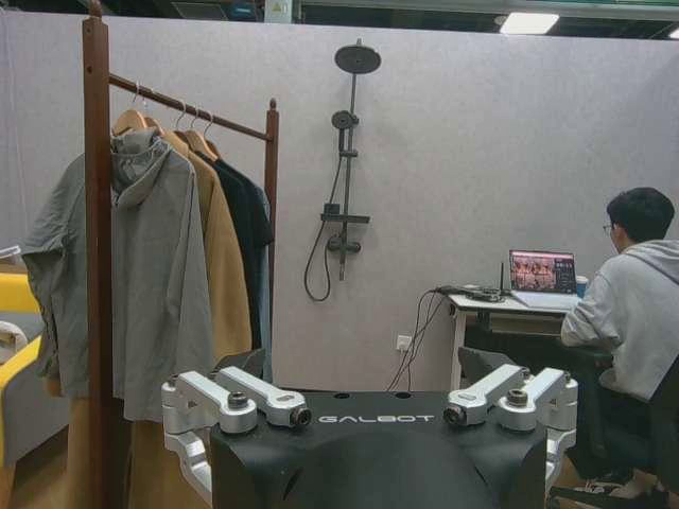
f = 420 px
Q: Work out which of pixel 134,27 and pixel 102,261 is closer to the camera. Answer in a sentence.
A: From the camera's viewpoint, the closer of pixel 134,27 and pixel 102,261 is pixel 102,261.
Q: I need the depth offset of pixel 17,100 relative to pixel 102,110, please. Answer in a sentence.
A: Along the viewing axis, pixel 17,100 lies beyond pixel 102,110 by 1.35 m.
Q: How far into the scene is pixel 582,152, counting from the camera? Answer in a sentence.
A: Along the camera's viewing axis, pixel 582,152 is 2.36 m out.
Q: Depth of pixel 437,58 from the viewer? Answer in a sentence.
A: Pixel 437,58 has a depth from the camera of 2.34 m.
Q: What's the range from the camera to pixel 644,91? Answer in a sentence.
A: From where the picture was taken, pixel 644,91 is about 2.31 m away.
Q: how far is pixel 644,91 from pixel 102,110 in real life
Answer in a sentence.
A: From pixel 102,110 to pixel 644,91 it is 2.68 m.
